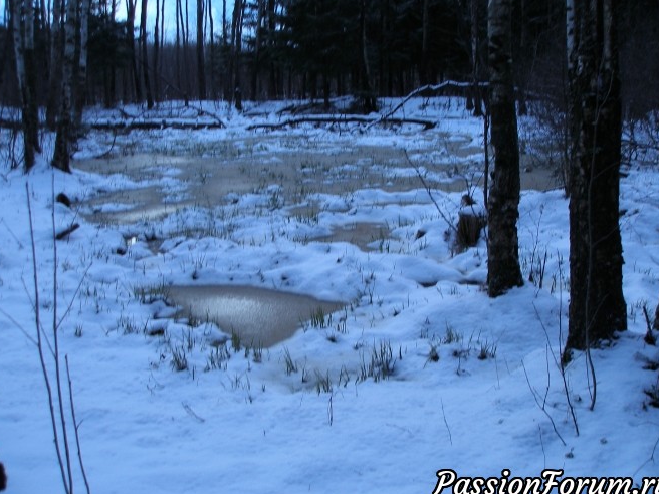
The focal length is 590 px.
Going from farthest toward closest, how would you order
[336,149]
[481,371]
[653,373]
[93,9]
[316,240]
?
[93,9] > [336,149] > [316,240] > [481,371] > [653,373]

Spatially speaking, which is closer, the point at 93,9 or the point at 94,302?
the point at 94,302

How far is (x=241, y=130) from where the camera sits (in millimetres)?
26669

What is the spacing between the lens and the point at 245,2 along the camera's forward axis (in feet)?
133

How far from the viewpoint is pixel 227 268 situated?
705 centimetres

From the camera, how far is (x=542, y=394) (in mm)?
3313

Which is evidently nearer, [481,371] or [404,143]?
[481,371]

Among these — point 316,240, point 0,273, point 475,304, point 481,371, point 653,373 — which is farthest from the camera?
point 316,240

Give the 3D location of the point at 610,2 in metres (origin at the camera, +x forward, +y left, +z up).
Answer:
(3.02, -1.45, 1.26)

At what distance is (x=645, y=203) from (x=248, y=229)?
586 centimetres

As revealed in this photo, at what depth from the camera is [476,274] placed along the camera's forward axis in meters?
6.34

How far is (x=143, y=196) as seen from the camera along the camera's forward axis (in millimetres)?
11997

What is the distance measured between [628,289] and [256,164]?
11928 mm

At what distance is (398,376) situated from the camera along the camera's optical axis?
410cm

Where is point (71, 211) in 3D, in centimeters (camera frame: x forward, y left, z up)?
(1028, 448, 62)

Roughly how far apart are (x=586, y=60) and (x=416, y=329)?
2482mm

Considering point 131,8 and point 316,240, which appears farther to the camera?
point 131,8

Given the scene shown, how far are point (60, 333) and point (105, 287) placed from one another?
1.43 metres

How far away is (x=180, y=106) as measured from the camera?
36.4m

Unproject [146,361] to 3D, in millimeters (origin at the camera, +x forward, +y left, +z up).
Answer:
(4433, 1373, -862)

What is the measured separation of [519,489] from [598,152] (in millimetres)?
1776

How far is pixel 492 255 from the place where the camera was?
500cm

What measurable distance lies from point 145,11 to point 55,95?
2395 centimetres
